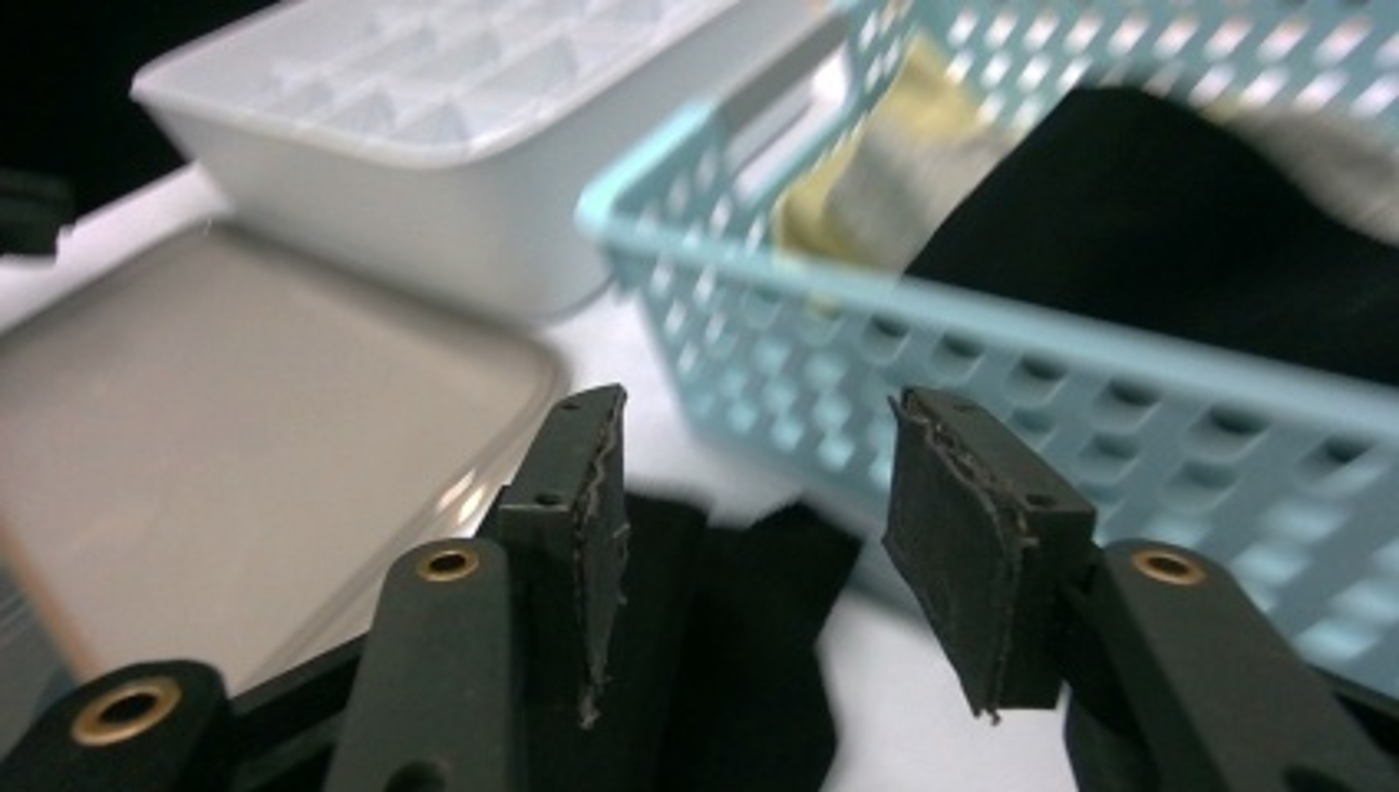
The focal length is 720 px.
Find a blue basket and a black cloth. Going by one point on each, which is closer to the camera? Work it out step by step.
Blue basket: pixel (1225, 450), depth ≈ 11.7 cm
Black cloth: pixel (1133, 222), depth ≈ 16.4 cm
Depths: 11.7 < 16.4
Answer: blue basket
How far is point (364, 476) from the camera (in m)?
0.245
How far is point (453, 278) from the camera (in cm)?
28.8
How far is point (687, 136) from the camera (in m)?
0.202
